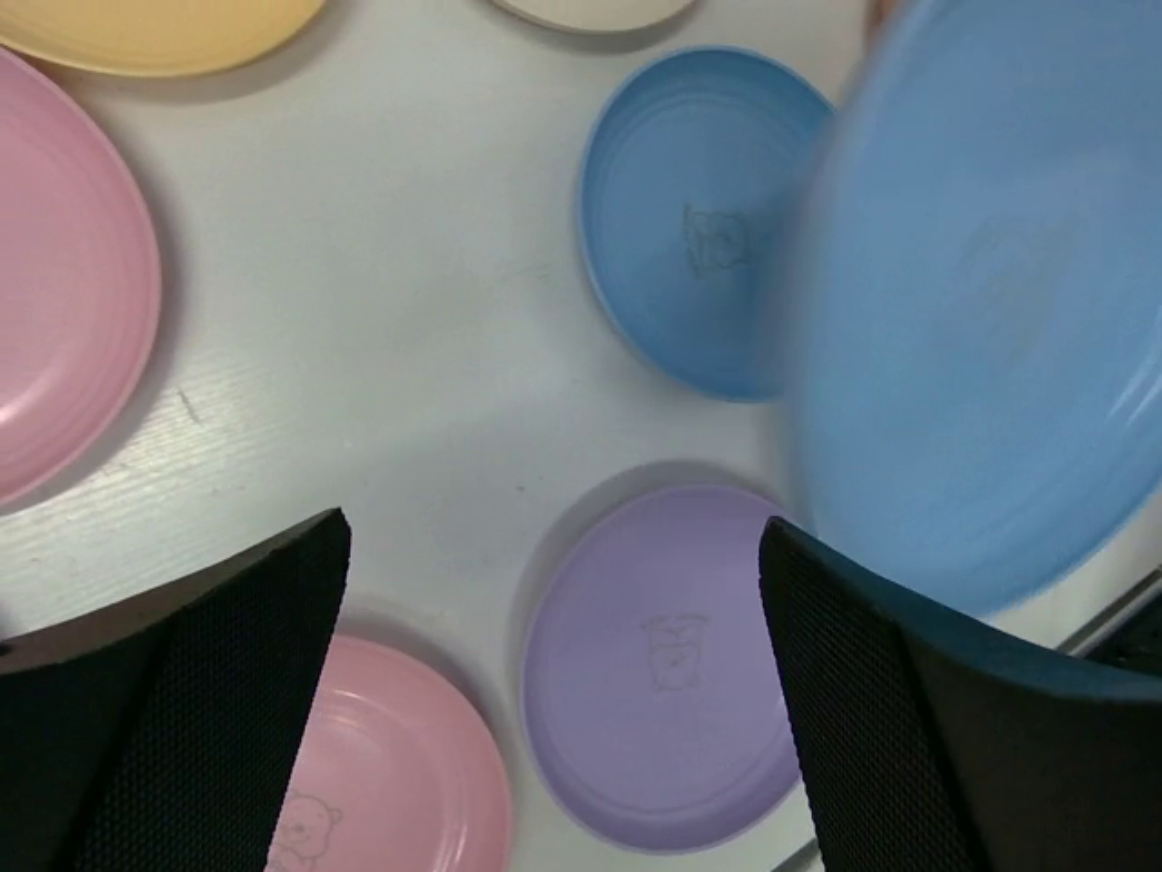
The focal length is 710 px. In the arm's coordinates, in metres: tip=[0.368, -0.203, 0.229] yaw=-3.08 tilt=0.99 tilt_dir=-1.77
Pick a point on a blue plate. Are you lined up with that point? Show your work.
Blue plate: pixel (699, 144)
Where the gripper would land if it went straight down: (414, 499)
Offset right in the picture ≈ 0.156 m
Offset up in the picture ≈ 0.204 m
Picture right, in the arm's axes = (cos(yaw), sin(yaw)) = (cos(-3.08), sin(-3.08)) = (-0.998, -0.062)
Picture up, in the arm's axes = (-sin(yaw), cos(yaw)) = (0.062, -0.998)
Move = offset right × picture right + offset up × picture up = 0.156 × (-0.998, -0.062) + 0.204 × (0.062, -0.998) = (-0.143, -0.213) m
Goal = tip + move = (0.368, -0.203) + (-0.143, -0.213) = (0.225, -0.416) m
Distance to move = √((-0.143)² + (-0.213)²) = 0.257 m
Lined up (within 0.02 m)? 0.257 ≥ 0.02, so no
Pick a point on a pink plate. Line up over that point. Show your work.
Pink plate: pixel (78, 244)
Where the gripper would land if it went straight down: (414, 499)
Offset right in the picture ≈ -0.145 m
Offset up in the picture ≈ 0.108 m
Picture right, in the arm's axes = (cos(yaw), sin(yaw)) = (cos(-3.08), sin(-3.08)) = (-0.998, -0.062)
Picture up, in the arm's axes = (-sin(yaw), cos(yaw)) = (0.062, -0.998)
Move = offset right × picture right + offset up × picture up = -0.145 × (-0.998, -0.062) + 0.108 × (0.062, -0.998) = (0.151, -0.099) m
Goal = tip + move = (0.368, -0.203) + (0.151, -0.099) = (0.519, -0.302) m
Distance to move = √(0.151² + (-0.099)²) = 0.181 m
Lined up before moving (within 0.02 m)? 0.181 ≥ 0.02, so no
